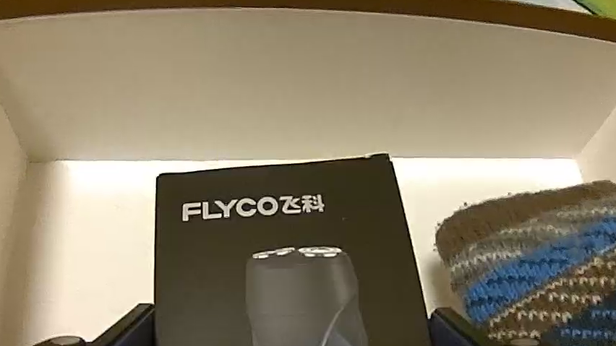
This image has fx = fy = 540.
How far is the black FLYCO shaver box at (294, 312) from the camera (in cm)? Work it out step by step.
True span ≈ 7.0 cm
Edge pixels: (156, 320), (424, 305)
Span in the image = √((424 − 156)² + (320 − 305)²) = 268 px
Distance from the camera = focal length × true span ÷ span in the image = 540 × 7.0 ÷ 268 = 14.1 cm
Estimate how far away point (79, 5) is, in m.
0.195
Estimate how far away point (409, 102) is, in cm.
26.0
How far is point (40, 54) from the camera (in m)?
0.211
